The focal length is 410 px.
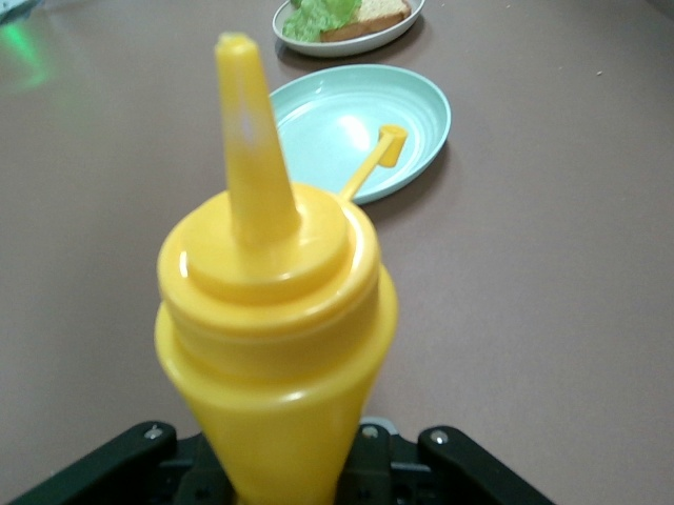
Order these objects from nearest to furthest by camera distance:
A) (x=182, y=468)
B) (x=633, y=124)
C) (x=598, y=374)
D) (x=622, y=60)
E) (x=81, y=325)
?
(x=182, y=468) → (x=598, y=374) → (x=81, y=325) → (x=633, y=124) → (x=622, y=60)

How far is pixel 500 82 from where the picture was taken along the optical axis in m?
0.412

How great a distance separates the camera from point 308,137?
400 millimetres

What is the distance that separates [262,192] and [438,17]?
1.777 feet

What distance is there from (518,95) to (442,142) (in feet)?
0.400

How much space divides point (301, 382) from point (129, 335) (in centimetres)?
26.4

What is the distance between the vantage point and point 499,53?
0.445m

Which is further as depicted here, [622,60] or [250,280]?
[622,60]

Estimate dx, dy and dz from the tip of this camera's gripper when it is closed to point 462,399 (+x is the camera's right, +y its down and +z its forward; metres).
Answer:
(0.082, 0.024, 0.071)

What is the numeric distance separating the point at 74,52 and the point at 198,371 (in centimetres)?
77.6

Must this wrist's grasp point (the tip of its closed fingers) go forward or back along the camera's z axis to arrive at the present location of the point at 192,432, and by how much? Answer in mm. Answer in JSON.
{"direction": "forward", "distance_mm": 86}

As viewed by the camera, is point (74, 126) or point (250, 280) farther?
point (74, 126)

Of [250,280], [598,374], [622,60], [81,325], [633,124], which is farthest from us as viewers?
[622,60]

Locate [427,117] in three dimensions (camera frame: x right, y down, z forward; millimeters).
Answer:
(82, -128, 380)

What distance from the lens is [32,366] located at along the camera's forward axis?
0.987 feet

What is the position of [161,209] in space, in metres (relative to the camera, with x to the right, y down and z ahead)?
(-0.167, -0.042, 0.382)

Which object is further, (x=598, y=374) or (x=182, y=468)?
(x=598, y=374)

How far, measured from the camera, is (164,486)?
10.0 cm

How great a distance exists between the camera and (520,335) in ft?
0.825

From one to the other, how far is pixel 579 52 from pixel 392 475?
0.478 m

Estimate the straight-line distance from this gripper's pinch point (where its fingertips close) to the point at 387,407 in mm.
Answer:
91

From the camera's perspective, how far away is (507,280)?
27.6 centimetres

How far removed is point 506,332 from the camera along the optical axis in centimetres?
25.4

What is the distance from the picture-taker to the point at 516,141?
356mm

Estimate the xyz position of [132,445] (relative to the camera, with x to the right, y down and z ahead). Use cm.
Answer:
(-5.2, 4.8, 10.1)

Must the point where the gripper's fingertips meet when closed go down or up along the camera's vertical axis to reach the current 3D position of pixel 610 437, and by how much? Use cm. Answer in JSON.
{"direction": "down", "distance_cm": 3.6}

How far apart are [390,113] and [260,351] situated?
14.26 inches
